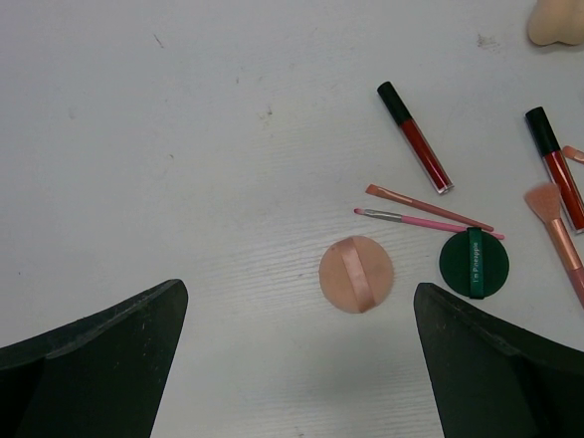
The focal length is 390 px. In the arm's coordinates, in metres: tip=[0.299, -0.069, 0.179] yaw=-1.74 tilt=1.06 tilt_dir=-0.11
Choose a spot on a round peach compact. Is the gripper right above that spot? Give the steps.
Round peach compact: pixel (356, 269)
Where the gripper would land: (328, 303)
Error right in the image: about 0.022 m
Error up in the image: about 0.026 m
Image right, in the arm's axes = (cos(yaw), sin(yaw)) = (cos(-1.74), sin(-1.74)) = (-0.168, -0.986)
Image up, in the arm's axes = (-sin(yaw), cos(yaw)) = (0.986, -0.168)
Move = error right * image right + error up * image up = 0.022 * (-0.168, -0.986) + 0.026 * (0.986, -0.168) = (0.022, -0.026) m
Goal = tip + move = (0.299, -0.069) + (0.022, -0.026) = (0.321, -0.095) m
Distance to move = sqrt(0.022^2 + (-0.026)^2) = 0.034 m
Lined up (within 0.02 m)? 0.034 >= 0.02, so no
